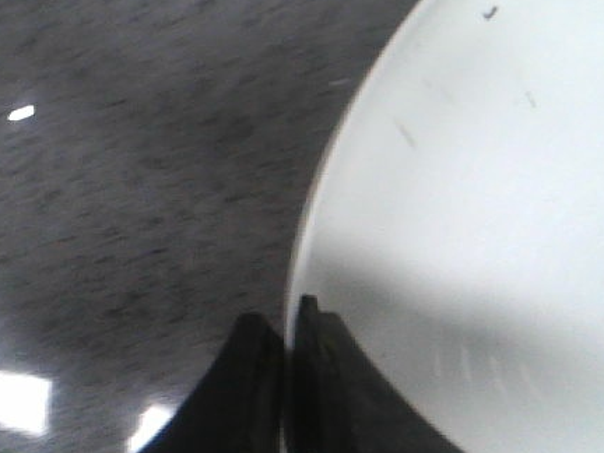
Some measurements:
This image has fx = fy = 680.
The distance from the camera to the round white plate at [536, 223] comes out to 15.7 centimetres.
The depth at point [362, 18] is 23.2 centimetres.
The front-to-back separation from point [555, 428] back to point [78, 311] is 4.1 centimetres.
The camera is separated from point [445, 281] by 15.2 centimetres.
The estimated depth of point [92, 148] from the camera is 21.2 centimetres.
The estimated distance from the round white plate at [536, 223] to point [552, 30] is 4.2 centimetres.
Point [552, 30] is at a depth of 14.7 centimetres.
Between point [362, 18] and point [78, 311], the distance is 13.3 centimetres.
